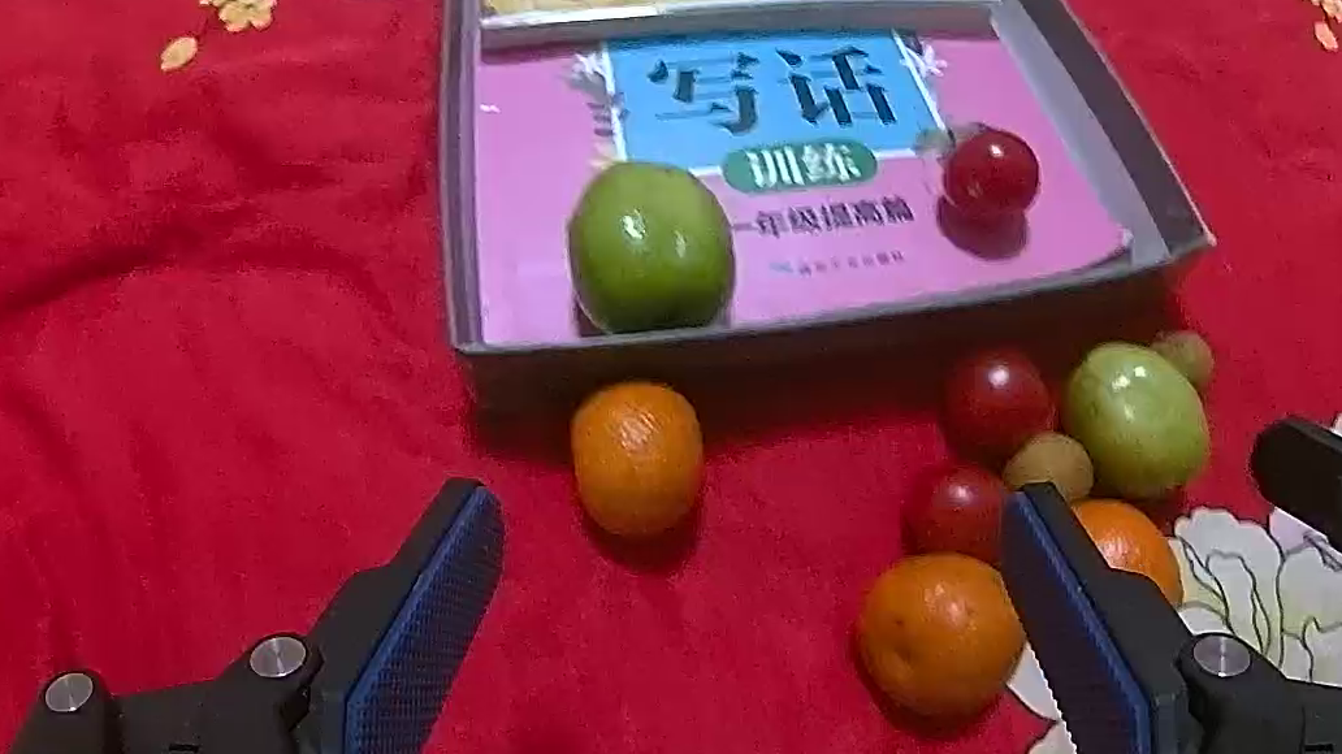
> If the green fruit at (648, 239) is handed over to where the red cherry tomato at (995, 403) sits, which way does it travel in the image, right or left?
right
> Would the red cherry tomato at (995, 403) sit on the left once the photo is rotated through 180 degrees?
yes
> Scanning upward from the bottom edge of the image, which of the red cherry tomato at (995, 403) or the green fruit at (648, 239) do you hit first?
the red cherry tomato
